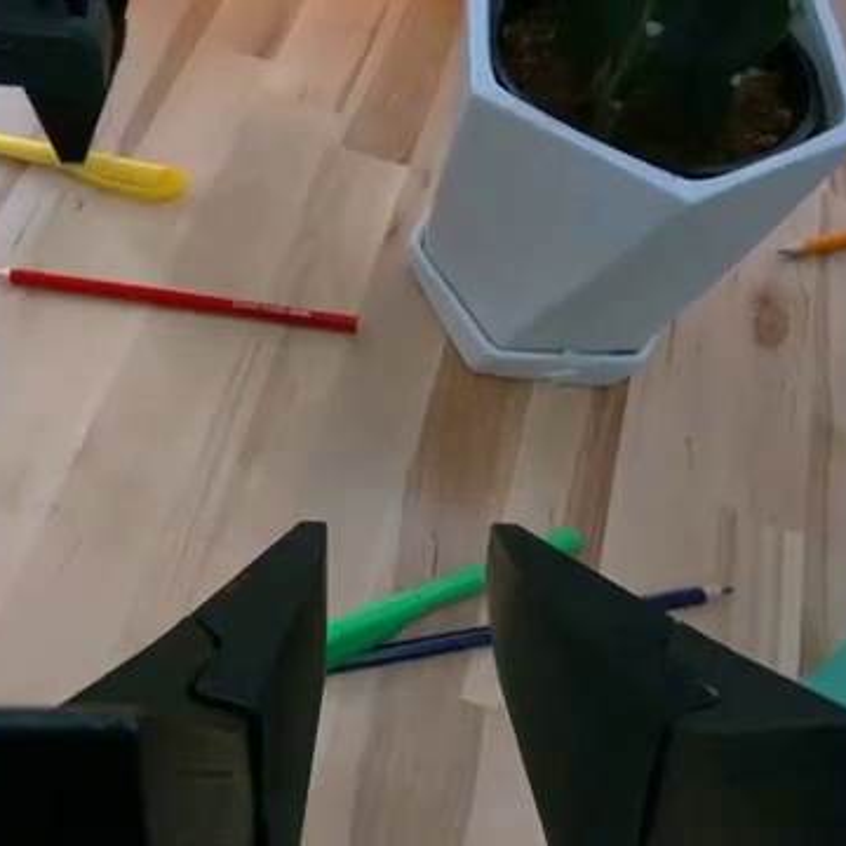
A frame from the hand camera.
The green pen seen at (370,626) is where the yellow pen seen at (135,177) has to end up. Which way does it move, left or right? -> right
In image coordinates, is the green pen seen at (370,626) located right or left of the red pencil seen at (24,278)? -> right
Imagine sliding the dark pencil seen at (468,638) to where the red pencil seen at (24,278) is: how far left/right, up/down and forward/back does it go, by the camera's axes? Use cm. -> left 19.3 cm; up 15.0 cm; forward 4.6 cm
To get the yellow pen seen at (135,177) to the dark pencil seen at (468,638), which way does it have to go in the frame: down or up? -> down
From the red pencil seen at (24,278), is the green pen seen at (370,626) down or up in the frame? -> down
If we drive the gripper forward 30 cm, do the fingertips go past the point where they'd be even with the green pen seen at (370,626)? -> yes
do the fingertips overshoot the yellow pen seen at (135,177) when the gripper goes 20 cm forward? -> no
